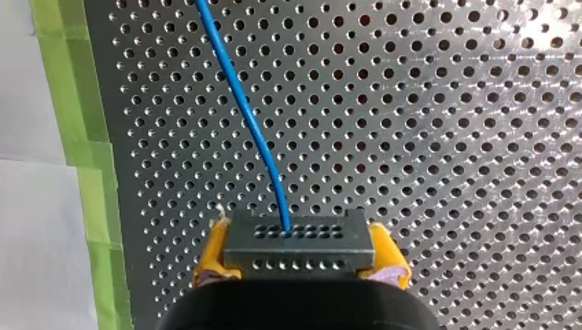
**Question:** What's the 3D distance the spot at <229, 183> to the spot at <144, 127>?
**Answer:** 3.7 inches

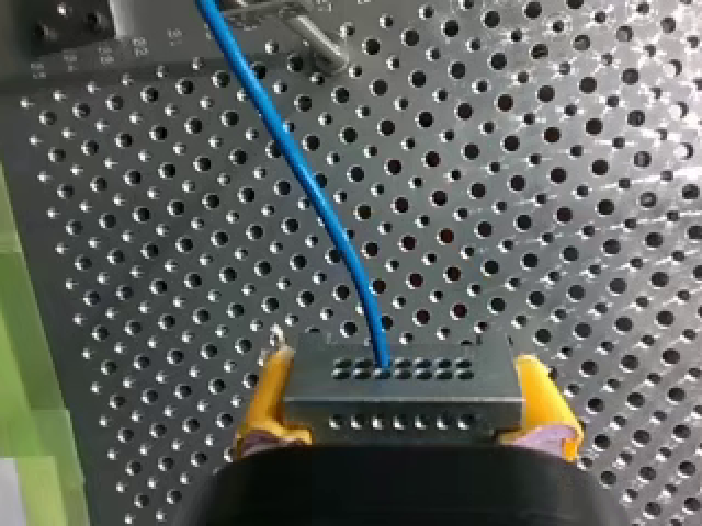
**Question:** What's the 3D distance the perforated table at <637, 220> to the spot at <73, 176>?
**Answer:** 11.8 inches

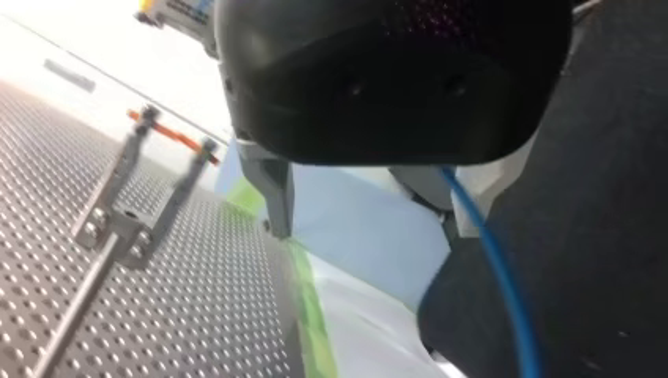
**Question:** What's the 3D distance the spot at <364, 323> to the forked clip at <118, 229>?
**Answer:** 20.8 inches

